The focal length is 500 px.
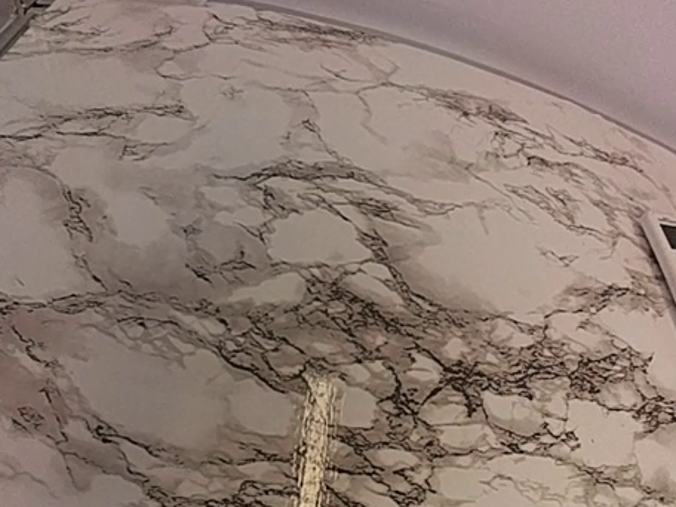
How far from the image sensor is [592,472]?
241 millimetres

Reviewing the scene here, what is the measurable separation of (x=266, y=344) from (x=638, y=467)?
23.6 cm

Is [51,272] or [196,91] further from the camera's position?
[196,91]

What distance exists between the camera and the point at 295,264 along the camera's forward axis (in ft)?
0.885

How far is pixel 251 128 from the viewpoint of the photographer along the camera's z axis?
32.2 cm

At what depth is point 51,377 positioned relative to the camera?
202 millimetres

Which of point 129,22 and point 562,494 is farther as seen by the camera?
point 129,22

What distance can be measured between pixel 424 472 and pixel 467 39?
0.416 meters

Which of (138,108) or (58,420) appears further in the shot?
(138,108)

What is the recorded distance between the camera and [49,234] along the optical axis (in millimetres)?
243

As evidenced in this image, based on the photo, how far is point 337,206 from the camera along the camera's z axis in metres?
0.301

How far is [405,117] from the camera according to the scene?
1.203ft

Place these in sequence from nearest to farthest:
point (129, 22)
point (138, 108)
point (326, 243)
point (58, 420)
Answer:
1. point (58, 420)
2. point (326, 243)
3. point (138, 108)
4. point (129, 22)

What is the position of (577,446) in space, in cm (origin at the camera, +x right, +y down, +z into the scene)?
(13.7, 10.8, 24.8)

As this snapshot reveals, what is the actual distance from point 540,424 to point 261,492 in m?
0.156

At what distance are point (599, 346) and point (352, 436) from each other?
0.595 ft

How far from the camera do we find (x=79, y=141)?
282 mm

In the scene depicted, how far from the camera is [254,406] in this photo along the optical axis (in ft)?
0.724

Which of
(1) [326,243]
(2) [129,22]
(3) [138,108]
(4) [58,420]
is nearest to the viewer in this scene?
(4) [58,420]

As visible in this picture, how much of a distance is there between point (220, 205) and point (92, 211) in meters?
0.073

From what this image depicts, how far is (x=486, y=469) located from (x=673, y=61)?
1.577 feet

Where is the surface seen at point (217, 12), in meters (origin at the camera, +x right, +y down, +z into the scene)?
(-0.104, -0.211, 0.395)

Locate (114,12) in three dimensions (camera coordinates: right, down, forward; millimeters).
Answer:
(-189, -209, 368)
